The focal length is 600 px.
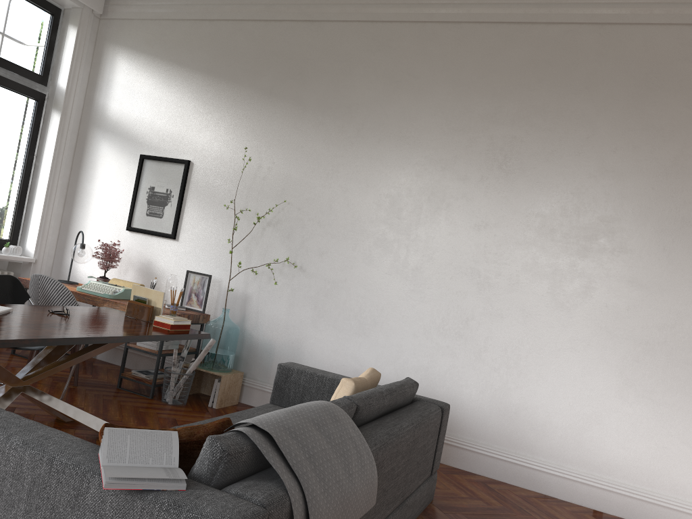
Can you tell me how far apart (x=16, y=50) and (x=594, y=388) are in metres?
6.35

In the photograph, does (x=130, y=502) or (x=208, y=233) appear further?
(x=208, y=233)

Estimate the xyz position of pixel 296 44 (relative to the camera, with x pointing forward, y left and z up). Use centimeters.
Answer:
(571, 47, 217)

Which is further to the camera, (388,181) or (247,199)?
(247,199)

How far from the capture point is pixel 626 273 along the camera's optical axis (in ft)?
14.7

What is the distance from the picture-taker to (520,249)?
4.78m

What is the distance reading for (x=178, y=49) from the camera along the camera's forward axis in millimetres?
6243

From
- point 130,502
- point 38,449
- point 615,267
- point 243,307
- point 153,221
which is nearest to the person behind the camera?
point 130,502

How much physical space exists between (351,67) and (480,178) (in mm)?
1608

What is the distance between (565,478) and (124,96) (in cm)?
567

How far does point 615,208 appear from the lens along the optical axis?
179 inches

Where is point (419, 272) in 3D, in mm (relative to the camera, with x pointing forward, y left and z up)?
(5079, -622, 5)

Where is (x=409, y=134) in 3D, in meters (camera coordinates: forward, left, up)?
(5.21, -0.55, 1.20)

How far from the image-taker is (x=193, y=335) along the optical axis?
13.7 feet

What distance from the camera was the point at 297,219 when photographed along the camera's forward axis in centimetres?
556

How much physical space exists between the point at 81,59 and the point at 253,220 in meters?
2.81

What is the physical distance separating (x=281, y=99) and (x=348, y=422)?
156 inches

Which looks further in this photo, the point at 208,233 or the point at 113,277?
the point at 113,277

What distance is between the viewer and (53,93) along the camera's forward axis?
21.5 ft

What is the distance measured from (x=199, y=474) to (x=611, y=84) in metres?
4.26

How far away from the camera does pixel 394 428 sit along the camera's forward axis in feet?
9.80

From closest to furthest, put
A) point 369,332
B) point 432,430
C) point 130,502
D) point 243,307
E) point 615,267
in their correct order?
point 130,502 → point 432,430 → point 615,267 → point 369,332 → point 243,307

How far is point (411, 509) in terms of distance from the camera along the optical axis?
11.2 ft
